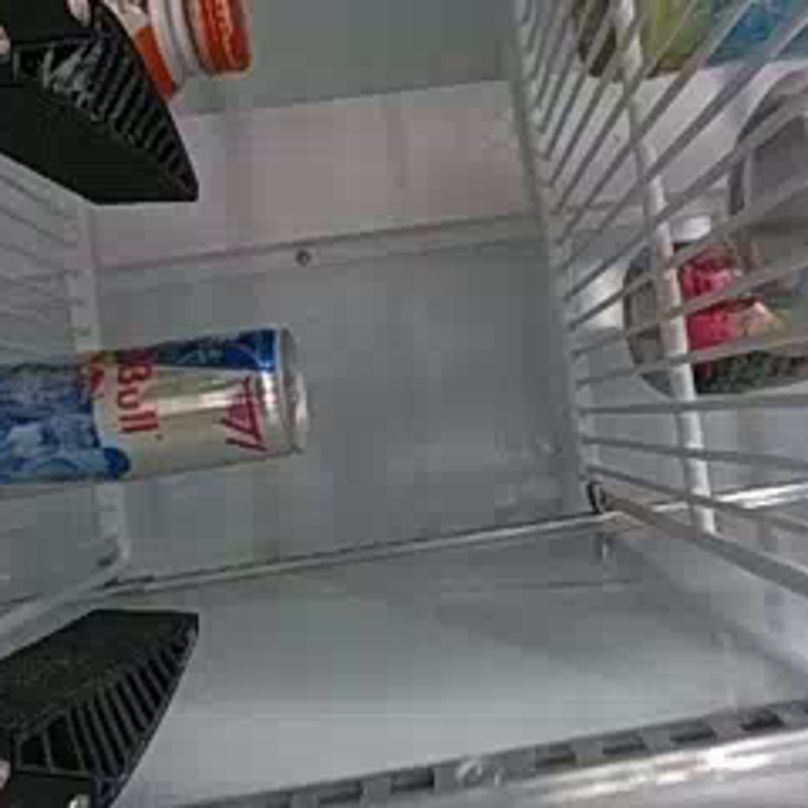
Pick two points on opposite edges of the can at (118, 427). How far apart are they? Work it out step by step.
Physical size ≈ 5.0 cm
Opposite edges: (107, 351), (126, 481)
Apparent size = √((126 − 107)² + (481 − 351)²) = 131 px
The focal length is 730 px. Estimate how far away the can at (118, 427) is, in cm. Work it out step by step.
Distance = focal length × physical size ÷ apparent size = 730 × 5.0 ÷ 131 = 27.9 cm
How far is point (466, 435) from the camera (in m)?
0.439
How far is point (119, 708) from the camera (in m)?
0.134
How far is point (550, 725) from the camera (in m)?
0.163
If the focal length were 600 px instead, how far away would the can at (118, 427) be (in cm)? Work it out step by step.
Distance = focal length × physical size ÷ apparent size = 600 × 5.0 ÷ 131 = 22.9 cm
